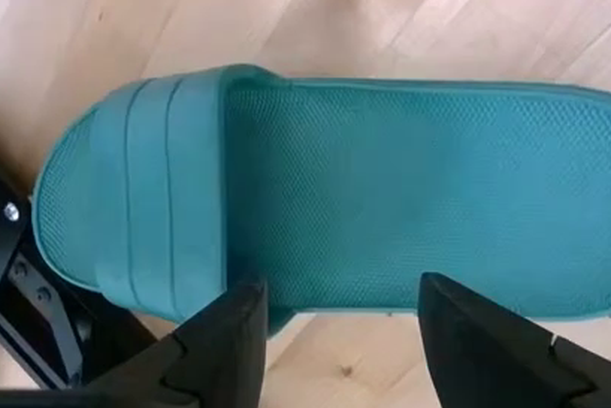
Prompt: distance from fingertips to the teal slide near (327,187) in centimetres?
Response: approximately 8.0 cm

